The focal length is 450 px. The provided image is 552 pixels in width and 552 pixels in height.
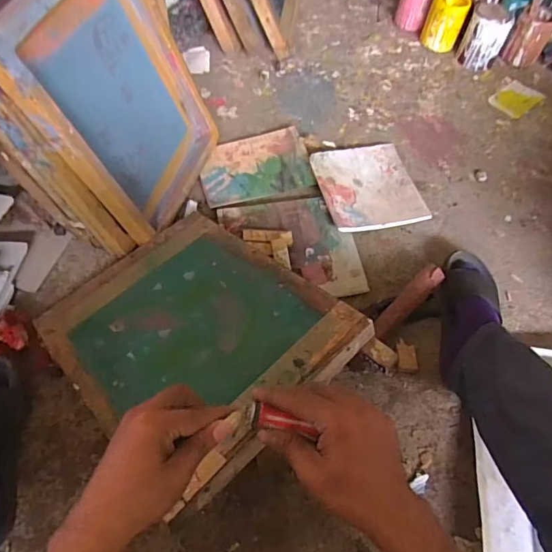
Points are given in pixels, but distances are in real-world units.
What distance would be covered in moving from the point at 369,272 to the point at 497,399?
1.134 feet

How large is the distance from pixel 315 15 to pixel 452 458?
48.74 inches

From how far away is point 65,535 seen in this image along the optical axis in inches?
13.33

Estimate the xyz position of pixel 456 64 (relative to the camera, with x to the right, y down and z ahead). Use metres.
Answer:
(0.499, -0.585, 1.235)

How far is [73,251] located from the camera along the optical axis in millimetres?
901

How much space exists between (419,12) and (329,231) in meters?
0.765

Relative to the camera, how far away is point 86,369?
703mm

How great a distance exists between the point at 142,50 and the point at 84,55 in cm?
13.8

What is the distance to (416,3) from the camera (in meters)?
1.236

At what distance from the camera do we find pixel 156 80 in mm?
887

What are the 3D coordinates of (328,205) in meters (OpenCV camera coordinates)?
(0.111, -0.150, 0.960)

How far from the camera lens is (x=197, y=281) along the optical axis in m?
0.782

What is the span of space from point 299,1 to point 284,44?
29.2 centimetres

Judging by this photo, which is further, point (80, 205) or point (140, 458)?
point (80, 205)

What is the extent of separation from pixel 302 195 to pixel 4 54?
591 millimetres

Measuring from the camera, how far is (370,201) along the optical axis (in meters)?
0.982

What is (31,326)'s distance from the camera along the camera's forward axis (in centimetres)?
79.9

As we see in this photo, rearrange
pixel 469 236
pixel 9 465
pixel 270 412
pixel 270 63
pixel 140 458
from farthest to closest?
pixel 270 63 → pixel 469 236 → pixel 9 465 → pixel 270 412 → pixel 140 458

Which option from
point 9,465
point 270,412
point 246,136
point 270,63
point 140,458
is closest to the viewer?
point 140,458

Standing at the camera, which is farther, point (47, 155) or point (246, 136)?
point (246, 136)

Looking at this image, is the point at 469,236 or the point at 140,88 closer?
the point at 140,88

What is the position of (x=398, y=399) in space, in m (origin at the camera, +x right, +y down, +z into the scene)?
(0.213, 0.214, 0.793)

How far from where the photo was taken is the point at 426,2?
4.015 feet
